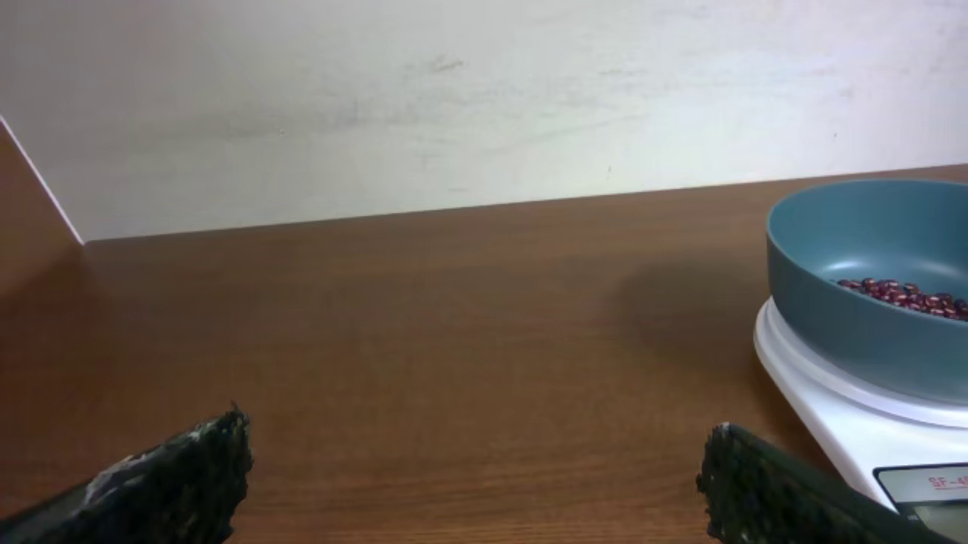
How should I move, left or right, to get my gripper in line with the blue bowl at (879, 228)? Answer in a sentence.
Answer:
To grasp the blue bowl, the jaws have to slide right.
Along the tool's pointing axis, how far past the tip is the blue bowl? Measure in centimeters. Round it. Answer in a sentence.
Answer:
The approach depth from the fingertips to the blue bowl is about 25 centimetres.
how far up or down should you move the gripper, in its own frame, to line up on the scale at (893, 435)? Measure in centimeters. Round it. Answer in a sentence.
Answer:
The TCP, moving up or down in the gripper frame to center on the scale at (893, 435), needs to go 12 centimetres down.
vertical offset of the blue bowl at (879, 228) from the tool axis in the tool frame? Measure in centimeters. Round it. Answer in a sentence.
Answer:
The up/down move of the end effector in its own frame that lines it up with the blue bowl at (879, 228) is 5 centimetres down.
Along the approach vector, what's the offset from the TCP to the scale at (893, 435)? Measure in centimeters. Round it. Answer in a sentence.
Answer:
The along-axis distance from the fingertips to the scale works out to 12 centimetres.
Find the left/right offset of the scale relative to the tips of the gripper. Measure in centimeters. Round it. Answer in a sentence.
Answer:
The off-center distance of the scale from the gripper centerline is 21 centimetres right.
